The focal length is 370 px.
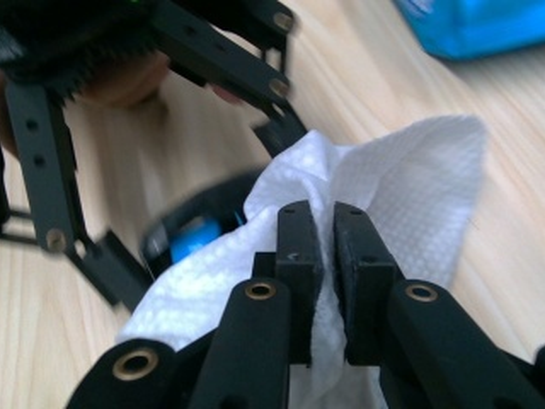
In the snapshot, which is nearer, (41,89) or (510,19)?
(41,89)

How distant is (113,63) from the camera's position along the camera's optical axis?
0.440ft

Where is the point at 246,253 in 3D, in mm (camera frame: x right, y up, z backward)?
(-6, -11, -85)

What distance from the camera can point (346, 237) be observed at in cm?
8.0

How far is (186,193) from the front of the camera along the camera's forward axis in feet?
0.554

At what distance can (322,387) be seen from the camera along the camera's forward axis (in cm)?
8.1

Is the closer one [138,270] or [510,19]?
[138,270]

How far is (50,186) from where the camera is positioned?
10.8cm

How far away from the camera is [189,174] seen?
0.173 meters

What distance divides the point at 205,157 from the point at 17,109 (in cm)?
8.2

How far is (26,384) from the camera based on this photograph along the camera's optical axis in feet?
0.458

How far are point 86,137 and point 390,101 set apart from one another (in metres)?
0.155

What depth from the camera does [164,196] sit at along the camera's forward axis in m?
0.169

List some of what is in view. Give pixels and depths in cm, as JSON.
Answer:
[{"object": "mouse", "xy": [196, 232], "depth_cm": 11.6}, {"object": "wipe", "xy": [399, 195], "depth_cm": 11.1}]

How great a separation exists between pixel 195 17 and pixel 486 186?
0.128 metres

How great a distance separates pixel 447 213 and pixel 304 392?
0.075 m

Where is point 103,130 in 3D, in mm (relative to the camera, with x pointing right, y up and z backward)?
(-88, 38, -194)
